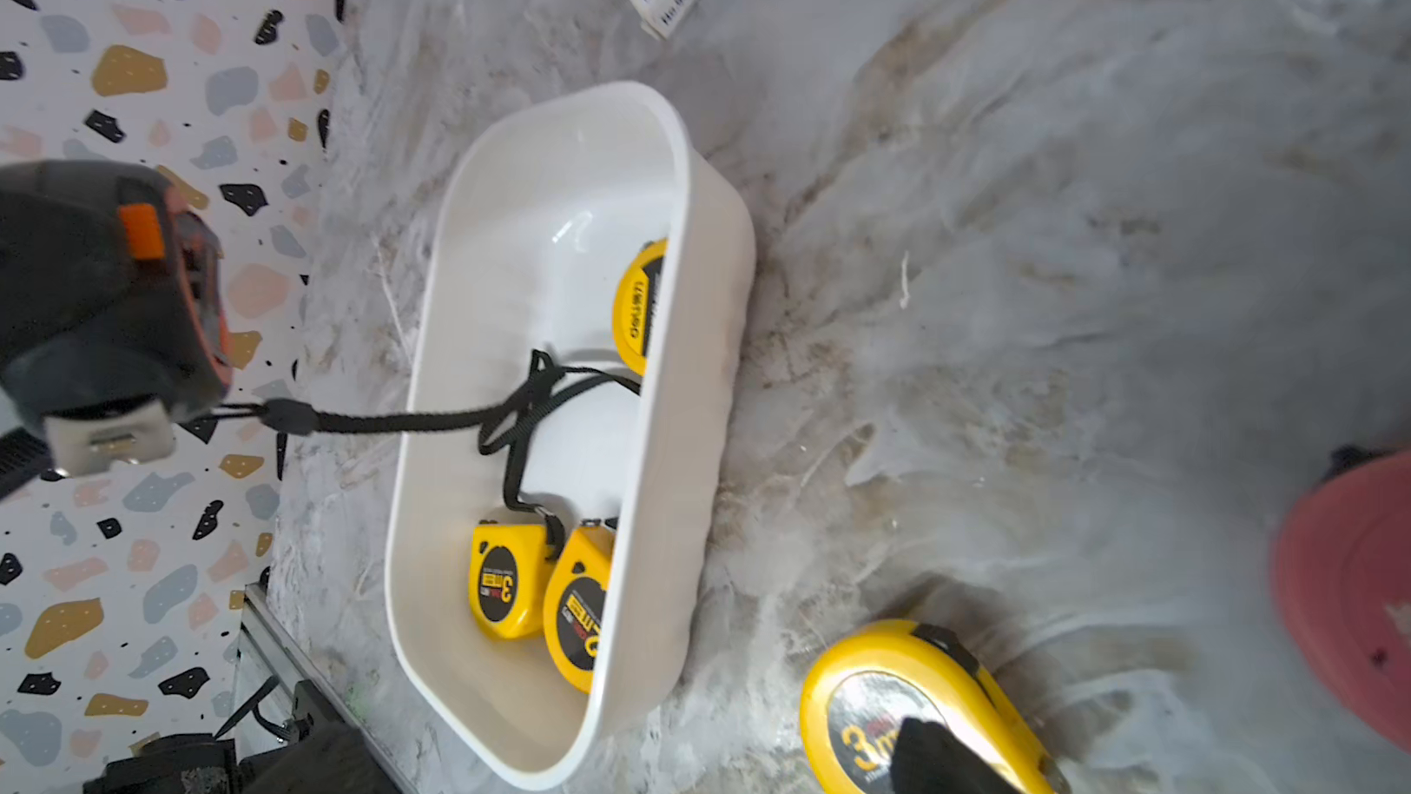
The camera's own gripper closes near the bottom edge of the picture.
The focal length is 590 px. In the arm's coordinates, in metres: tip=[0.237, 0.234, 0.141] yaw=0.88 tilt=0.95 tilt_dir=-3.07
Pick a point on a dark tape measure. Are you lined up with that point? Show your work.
Dark tape measure: at (108, 299)
Where the gripper would land if it went straight down: (883, 655)
Gap right in the picture ≈ -0.074 m
Gap up in the picture ≈ 0.072 m
Picture right, in the arm's axes = (cos(yaw), sin(yaw)) = (cos(0.88), sin(0.88)) = (0.637, 0.771)
Picture up, in the arm's axes = (-sin(yaw), cos(yaw)) = (-0.771, 0.637)
Move = gap right × picture right + gap up × picture up = -0.074 × (0.637, 0.771) + 0.072 × (-0.771, 0.637) = (-0.103, -0.011) m
Target = tip + move = (0.237, 0.234) + (-0.103, -0.011) = (0.134, 0.223) m
Distance to move = √((-0.103)² + (-0.011)²) = 0.104 m
Lined up (within 0.02 m)? 0.104 ≥ 0.02, so no
